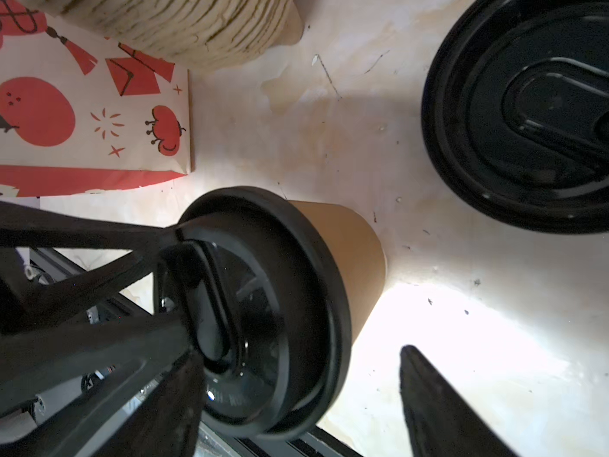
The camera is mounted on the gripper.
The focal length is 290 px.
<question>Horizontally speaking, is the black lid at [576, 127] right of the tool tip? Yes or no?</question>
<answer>Yes.</answer>
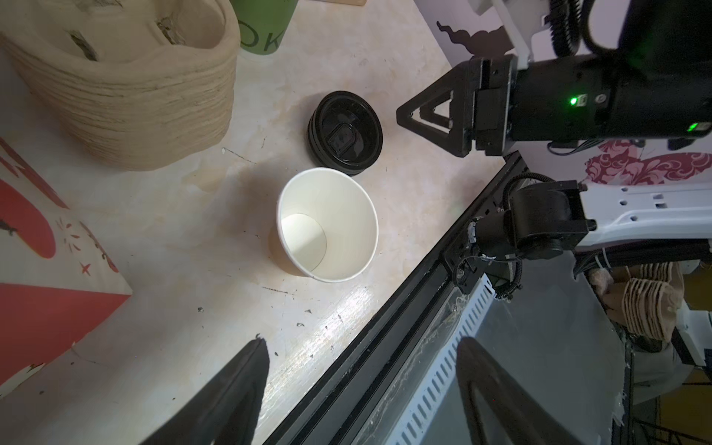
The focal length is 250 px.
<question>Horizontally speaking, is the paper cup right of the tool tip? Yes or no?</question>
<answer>No.</answer>
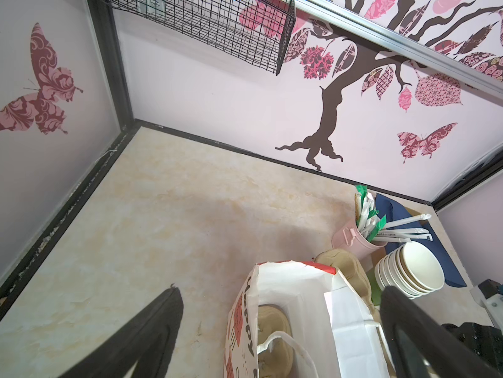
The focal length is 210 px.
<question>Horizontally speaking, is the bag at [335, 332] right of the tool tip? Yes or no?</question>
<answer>Yes.</answer>
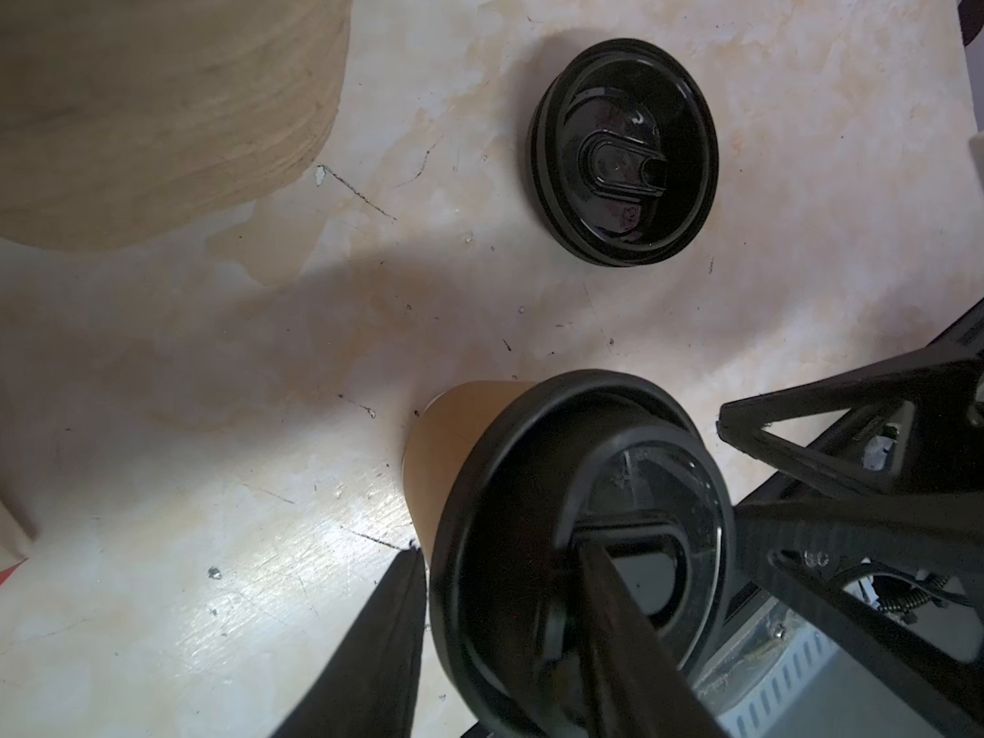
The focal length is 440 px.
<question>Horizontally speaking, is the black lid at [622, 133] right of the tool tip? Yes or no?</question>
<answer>Yes.</answer>
